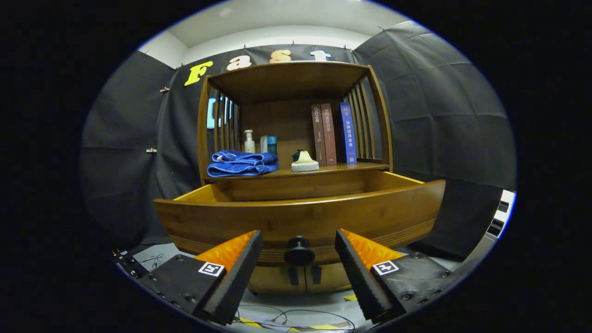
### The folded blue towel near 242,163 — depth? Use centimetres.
Around 37.8 centimetres.

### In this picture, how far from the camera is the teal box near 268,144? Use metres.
The teal box near 268,144 sits about 0.595 metres away.

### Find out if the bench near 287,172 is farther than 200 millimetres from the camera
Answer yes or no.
yes

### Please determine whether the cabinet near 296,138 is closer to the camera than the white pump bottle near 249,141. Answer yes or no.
no

